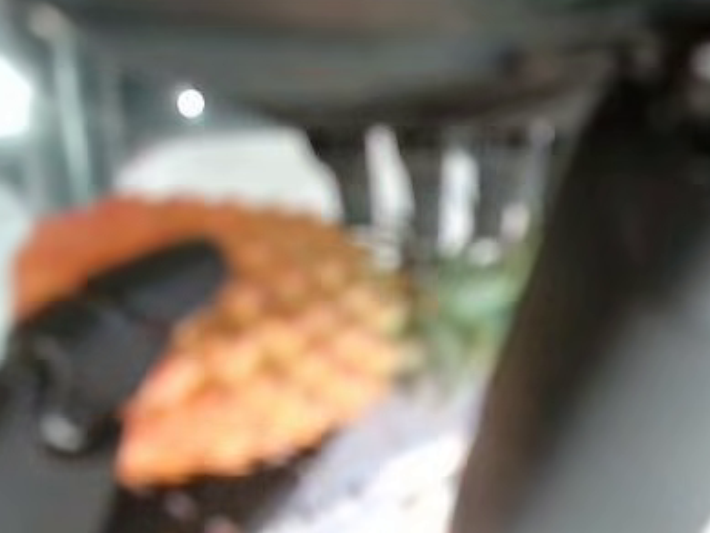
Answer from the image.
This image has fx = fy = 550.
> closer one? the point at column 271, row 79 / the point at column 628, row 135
the point at column 628, row 135
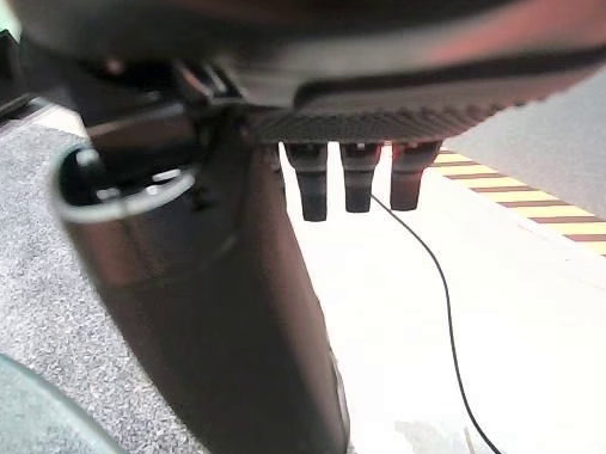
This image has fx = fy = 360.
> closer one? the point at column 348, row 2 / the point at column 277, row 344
the point at column 348, row 2
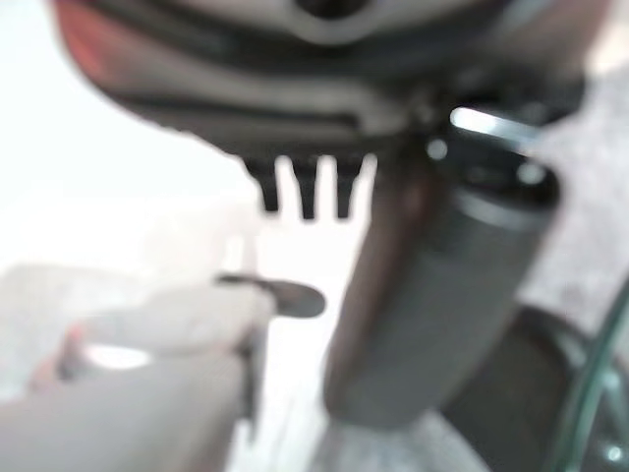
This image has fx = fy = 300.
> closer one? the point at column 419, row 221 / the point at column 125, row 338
the point at column 419, row 221
